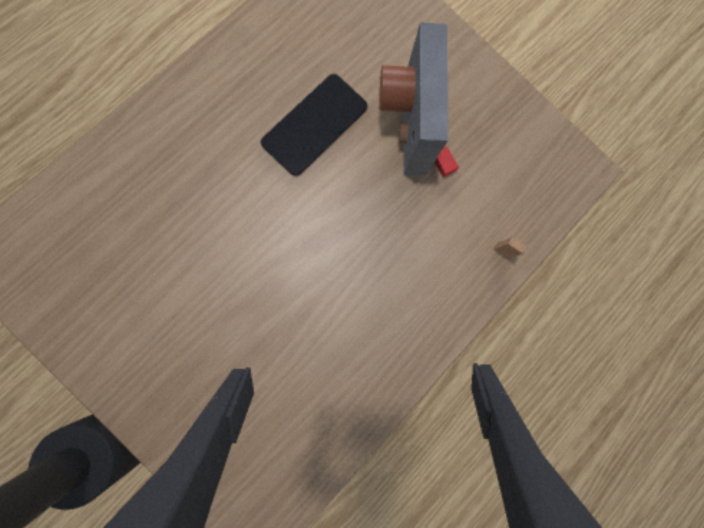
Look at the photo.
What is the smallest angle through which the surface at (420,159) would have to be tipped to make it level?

90°

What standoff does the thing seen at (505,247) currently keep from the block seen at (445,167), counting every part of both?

0.112 m

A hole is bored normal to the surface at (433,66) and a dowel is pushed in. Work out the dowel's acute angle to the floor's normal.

0°

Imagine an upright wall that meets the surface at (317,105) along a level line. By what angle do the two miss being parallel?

90°

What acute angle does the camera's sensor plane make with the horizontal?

5°

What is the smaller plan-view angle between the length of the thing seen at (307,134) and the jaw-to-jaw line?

46°

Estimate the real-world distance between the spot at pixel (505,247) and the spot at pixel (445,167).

0.132 m

